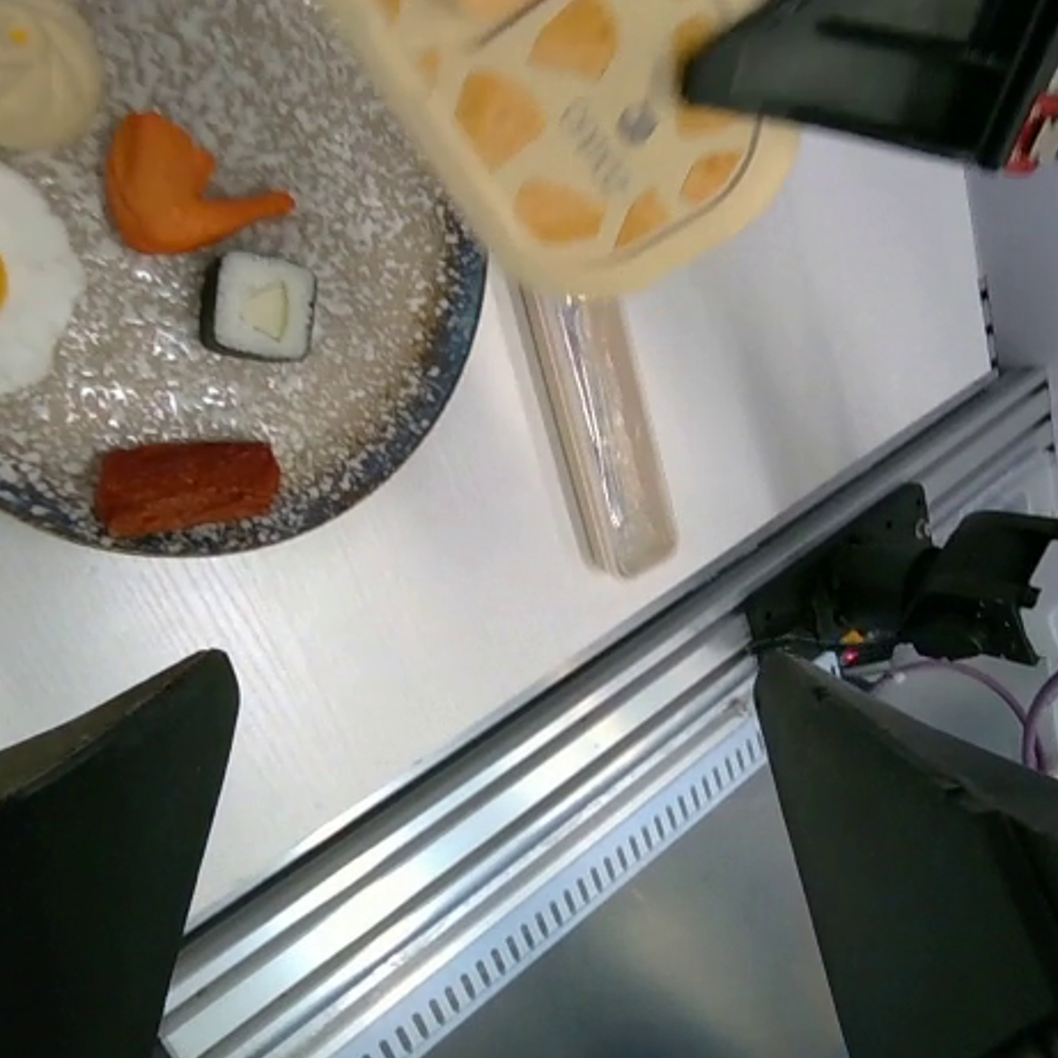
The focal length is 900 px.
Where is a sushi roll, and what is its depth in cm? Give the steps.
Position in the image: (258, 315)
Opposite edges: (203, 300), (312, 313)
Apparent size = √((312 - 203)² + (313 - 300)²) = 110 px
Actual size ≈ 4.3 cm
Distance from the camera = focal length × actual size / apparent size = 900 × 4.3 / 110 = 35.2 cm
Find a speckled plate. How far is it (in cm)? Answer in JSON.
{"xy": [246, 69], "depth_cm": 36.9}
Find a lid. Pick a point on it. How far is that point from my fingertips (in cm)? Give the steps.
Where the fingertips would meet: at (501, 671), depth ≈ 14.9 cm
Lid: at (542, 104), depth ≈ 24.9 cm
Ahead = object depth - fingertip depth = 24.9 - 14.9 = 10.0 cm
Right of the fingertips ≈ 1.0 cm
Down from the fingertips ≈ -14.5 cm
Straight-line distance = √(ahead² + right² + down²) = √(10.0² + 1.0² + (-14.5)²) = 17.6 cm
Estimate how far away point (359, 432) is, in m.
0.413
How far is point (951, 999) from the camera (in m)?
0.085
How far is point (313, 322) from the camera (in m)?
0.375
